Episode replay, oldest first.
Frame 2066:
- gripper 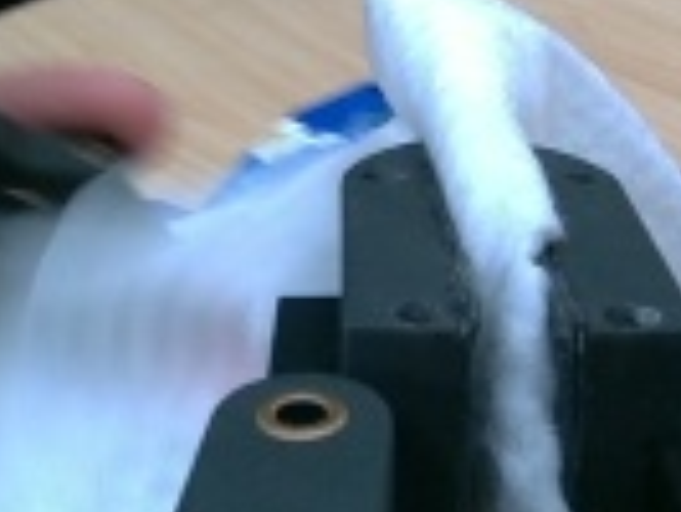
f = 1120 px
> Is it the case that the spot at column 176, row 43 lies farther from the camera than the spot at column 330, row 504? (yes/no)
yes
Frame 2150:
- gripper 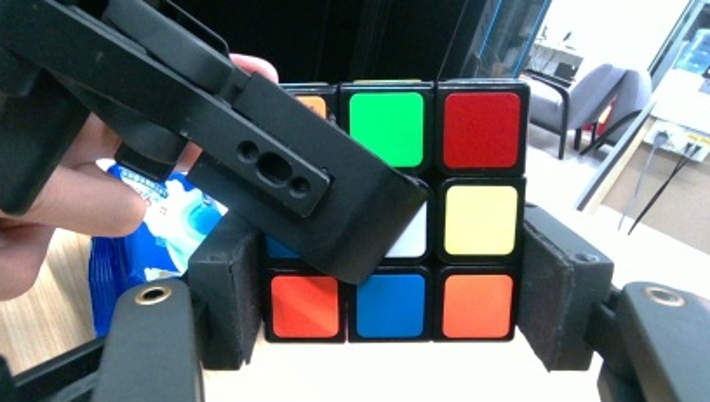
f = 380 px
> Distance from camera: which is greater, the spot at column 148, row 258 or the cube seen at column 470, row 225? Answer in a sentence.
Checking the spot at column 148, row 258 against the cube seen at column 470, row 225, the farther from the camera turns out to be the spot at column 148, row 258.
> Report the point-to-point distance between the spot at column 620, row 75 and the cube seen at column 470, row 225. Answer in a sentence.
In the real scene, the spot at column 620, row 75 and the cube seen at column 470, row 225 are separated by 369.4 cm, point to point.
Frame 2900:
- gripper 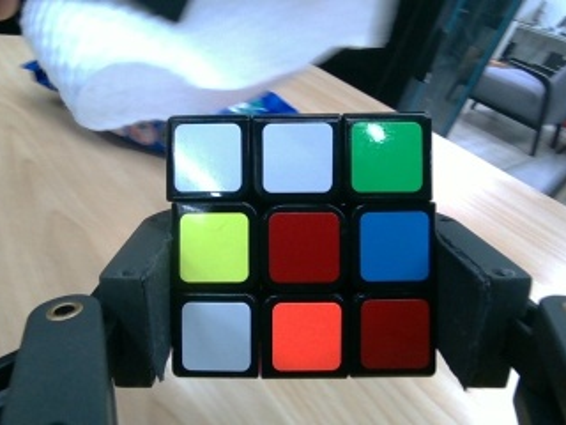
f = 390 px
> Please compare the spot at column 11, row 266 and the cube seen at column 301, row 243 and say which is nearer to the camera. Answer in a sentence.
Between the spot at column 11, row 266 and the cube seen at column 301, row 243, the one closer to the camera is the cube seen at column 301, row 243.
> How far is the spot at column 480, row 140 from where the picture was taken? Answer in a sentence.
The depth of the spot at column 480, row 140 is 286.3 cm.
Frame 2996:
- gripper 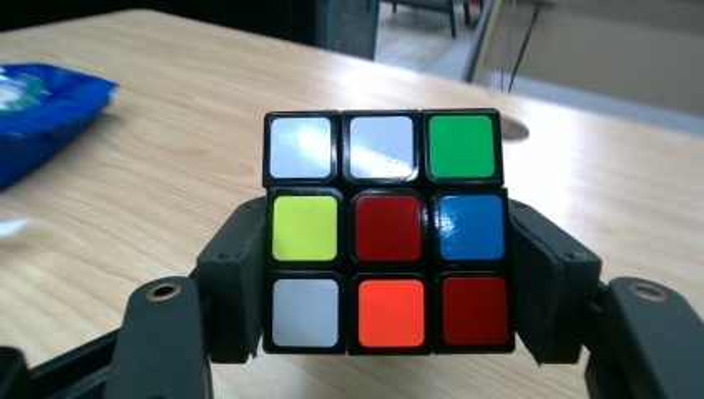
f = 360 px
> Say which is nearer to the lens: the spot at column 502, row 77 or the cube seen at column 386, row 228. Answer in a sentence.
When the spot at column 502, row 77 and the cube seen at column 386, row 228 are compared by distance to the camera, the closer is the cube seen at column 386, row 228.
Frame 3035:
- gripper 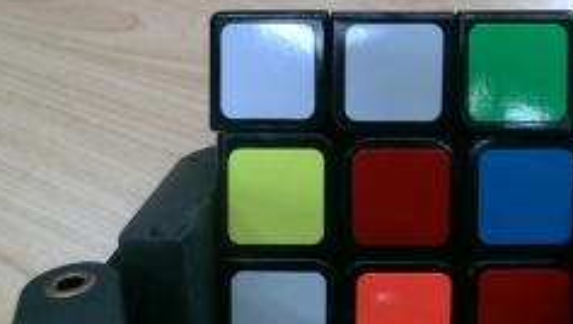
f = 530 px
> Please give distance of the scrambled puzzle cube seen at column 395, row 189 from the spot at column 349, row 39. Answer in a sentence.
As the crow flies, the scrambled puzzle cube seen at column 395, row 189 to the spot at column 349, row 39 is 2.4 cm.
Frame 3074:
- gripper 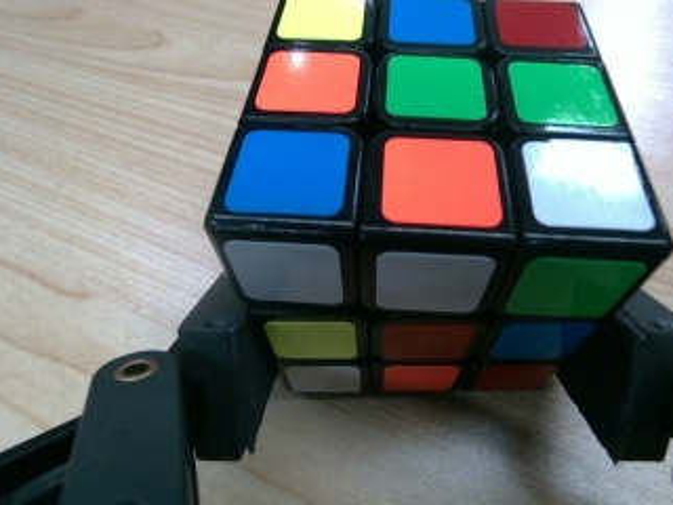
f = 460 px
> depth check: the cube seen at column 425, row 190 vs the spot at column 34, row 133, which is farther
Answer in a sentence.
From the camera's viewpoint, the farther of the cube seen at column 425, row 190 and the spot at column 34, row 133 is the spot at column 34, row 133.
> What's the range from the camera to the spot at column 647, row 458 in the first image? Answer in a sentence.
Relative to the camera, the spot at column 647, row 458 in the first image sits at a depth of 7.8 cm.
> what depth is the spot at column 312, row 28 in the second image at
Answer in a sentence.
The range from the camera to the spot at column 312, row 28 in the second image is 132.2 cm.
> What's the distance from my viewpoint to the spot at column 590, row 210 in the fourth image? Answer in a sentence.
Looking through the camera, the spot at column 590, row 210 in the fourth image is about 22.8 cm away.
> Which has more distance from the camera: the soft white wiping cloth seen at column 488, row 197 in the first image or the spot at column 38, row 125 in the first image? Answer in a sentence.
Comparing how far the spot at column 38, row 125 in the first image and the soft white wiping cloth seen at column 488, row 197 in the first image are from the camera, the farther is the spot at column 38, row 125 in the first image.
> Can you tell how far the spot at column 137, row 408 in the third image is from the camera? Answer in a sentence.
The depth of the spot at column 137, row 408 in the third image is 14.4 cm.
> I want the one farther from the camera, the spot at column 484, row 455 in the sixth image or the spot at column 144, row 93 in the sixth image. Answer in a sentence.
Between the spot at column 484, row 455 in the sixth image and the spot at column 144, row 93 in the sixth image, the one lying at greater depth is the spot at column 144, row 93 in the sixth image.
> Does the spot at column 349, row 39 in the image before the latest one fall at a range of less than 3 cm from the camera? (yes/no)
no
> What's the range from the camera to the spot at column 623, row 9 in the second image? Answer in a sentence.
The camera is separated from the spot at column 623, row 9 in the second image by 370.2 cm.
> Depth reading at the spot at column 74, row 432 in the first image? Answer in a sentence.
The spot at column 74, row 432 in the first image lies at roughly 13.1 cm from the camera.
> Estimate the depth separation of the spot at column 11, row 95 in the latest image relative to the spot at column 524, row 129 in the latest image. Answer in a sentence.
The difference in camera distance, the spot at column 11, row 95 in the latest image minus the spot at column 524, row 129 in the latest image, is 10.7 cm.
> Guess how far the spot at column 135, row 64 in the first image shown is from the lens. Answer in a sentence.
From the look of it, the spot at column 135, row 64 in the first image shown is 46.8 cm from the camera.
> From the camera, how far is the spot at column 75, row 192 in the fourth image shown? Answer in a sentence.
The spot at column 75, row 192 in the fourth image shown has a depth from the camera of 21.1 cm.
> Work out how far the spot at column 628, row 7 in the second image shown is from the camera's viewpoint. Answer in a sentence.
From where the picture was taken, the spot at column 628, row 7 in the second image shown is about 367.6 cm away.
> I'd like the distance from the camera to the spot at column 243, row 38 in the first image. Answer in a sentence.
In camera coordinates, the spot at column 243, row 38 in the first image has a depth of 47.7 cm.
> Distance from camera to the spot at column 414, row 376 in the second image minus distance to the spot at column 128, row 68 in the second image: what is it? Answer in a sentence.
The offset in depth of the spot at column 414, row 376 in the second image relative to the spot at column 128, row 68 in the second image is 15.8 cm.
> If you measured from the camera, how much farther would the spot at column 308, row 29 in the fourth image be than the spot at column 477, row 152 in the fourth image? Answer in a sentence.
The range offset of the spot at column 308, row 29 in the fourth image beyond the spot at column 477, row 152 in the fourth image is 126.6 cm.
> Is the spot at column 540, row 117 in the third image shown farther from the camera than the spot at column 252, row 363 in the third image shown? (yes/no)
yes
